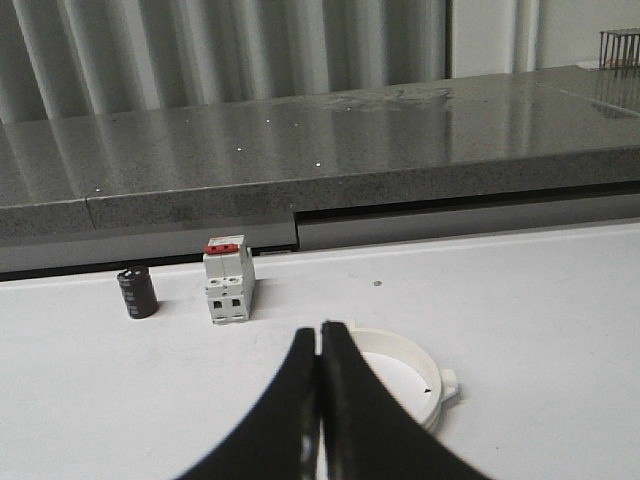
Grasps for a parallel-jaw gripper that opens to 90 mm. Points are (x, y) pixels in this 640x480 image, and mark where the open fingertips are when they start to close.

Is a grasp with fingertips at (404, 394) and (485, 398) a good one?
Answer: Yes

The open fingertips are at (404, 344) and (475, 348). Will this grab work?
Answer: No

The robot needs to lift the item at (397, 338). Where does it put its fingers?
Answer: [[406, 375], [439, 363]]

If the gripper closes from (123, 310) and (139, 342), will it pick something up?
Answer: No

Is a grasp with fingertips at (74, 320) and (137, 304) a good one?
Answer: No

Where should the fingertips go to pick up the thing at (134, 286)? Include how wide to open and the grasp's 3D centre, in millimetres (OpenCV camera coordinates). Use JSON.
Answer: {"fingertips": [[116, 293], [163, 302]], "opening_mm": 63, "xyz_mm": [-181, 71, 505]}

